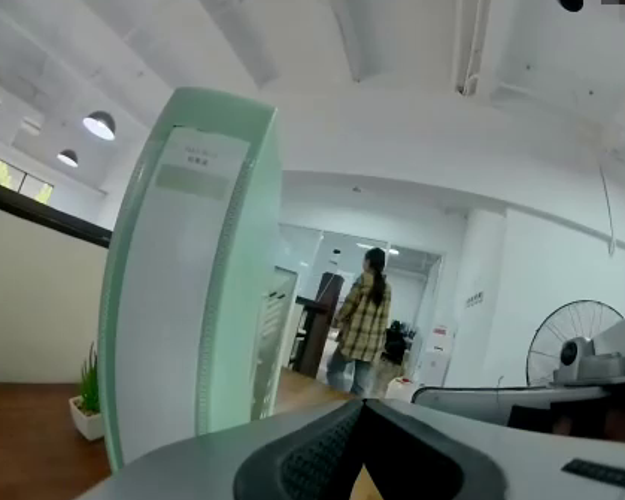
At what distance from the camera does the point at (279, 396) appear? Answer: The camera is 0.57 m from the point at (279, 396).
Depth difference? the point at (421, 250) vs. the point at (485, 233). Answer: Something like 1.42 m.
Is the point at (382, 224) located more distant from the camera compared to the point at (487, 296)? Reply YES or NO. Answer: YES
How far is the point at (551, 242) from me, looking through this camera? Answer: Approximately 1.14 m.
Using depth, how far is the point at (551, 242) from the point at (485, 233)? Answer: My estimate is 0.84 m.
